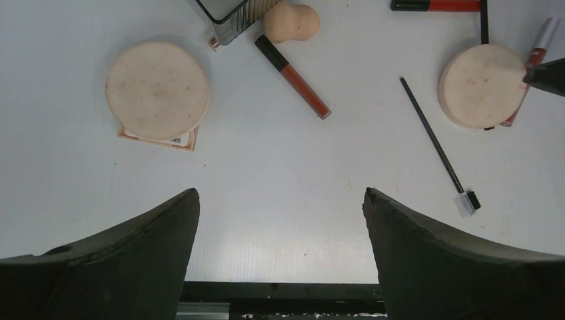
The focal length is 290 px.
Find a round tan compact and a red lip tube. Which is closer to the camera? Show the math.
Round tan compact: pixel (158, 88), depth ≈ 25.9 cm
Red lip tube: pixel (279, 63), depth ≈ 28.5 cm
Depths: 25.9 < 28.5
Closer to the camera: round tan compact
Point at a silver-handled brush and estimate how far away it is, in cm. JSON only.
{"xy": [468, 198], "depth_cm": 32.5}
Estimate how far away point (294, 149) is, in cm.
30.2
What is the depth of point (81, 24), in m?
0.271
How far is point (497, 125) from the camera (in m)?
0.331
